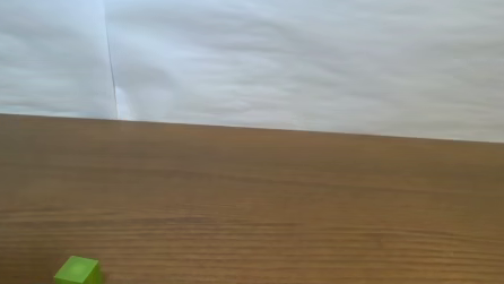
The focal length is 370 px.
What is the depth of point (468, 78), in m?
0.565
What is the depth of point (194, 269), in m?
0.347
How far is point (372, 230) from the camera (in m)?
0.409
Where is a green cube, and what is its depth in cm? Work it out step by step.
Pixel: (79, 277)
Edges: (54, 277), (101, 282)
Span in pixels = √((101 - 54)² + (282 - 277)²) = 47 px
Actual span ≈ 3.7 cm
Distance = focal length × actual span / span in pixels = 370 × 3.7 / 47 = 29.1 cm
